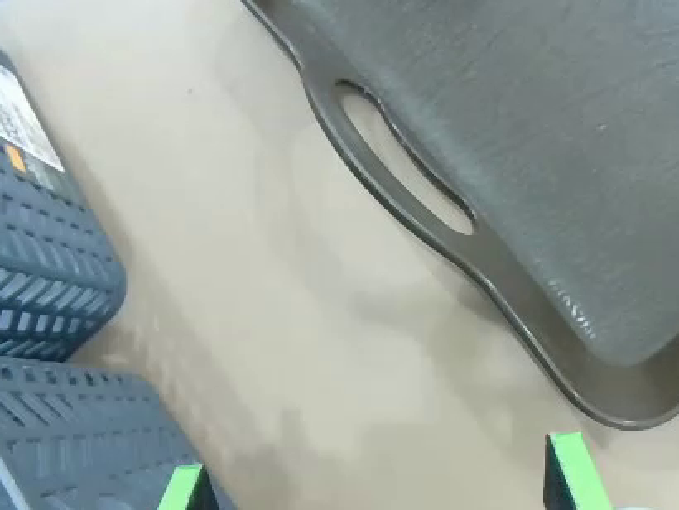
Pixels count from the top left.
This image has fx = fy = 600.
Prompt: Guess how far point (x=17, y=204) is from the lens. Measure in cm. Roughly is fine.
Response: About 21 centimetres

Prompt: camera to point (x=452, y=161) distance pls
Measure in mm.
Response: About 248 millimetres

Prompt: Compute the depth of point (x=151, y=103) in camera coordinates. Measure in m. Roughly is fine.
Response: About 0.29 metres

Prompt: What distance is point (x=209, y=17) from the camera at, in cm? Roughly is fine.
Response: About 29 centimetres

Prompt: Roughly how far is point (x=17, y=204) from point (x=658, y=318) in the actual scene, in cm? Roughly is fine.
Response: About 26 centimetres

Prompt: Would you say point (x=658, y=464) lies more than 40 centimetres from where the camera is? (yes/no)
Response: No

